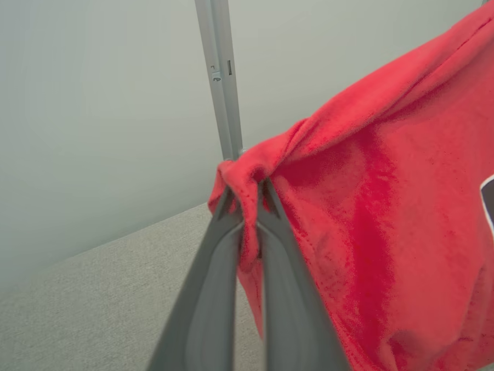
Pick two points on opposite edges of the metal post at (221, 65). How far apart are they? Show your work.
Real size ≈ 6.0 cm
Opposite edges: (206, 68), (234, 64)
Size in pixels = √((234 − 206)² + (68 − 64)²) = 28 px
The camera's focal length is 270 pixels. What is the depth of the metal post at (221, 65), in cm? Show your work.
Distance = focal length × real size ÷ size in pixels = 270 × 6.0 ÷ 28 = 57.9 cm
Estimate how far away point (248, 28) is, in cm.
53.3
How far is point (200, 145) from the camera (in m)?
0.60
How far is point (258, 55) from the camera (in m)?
0.57
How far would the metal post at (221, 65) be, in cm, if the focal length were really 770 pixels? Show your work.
Distance = focal length × real size ÷ size in pixels = 770 × 6.0 ÷ 28 = 165.0 cm
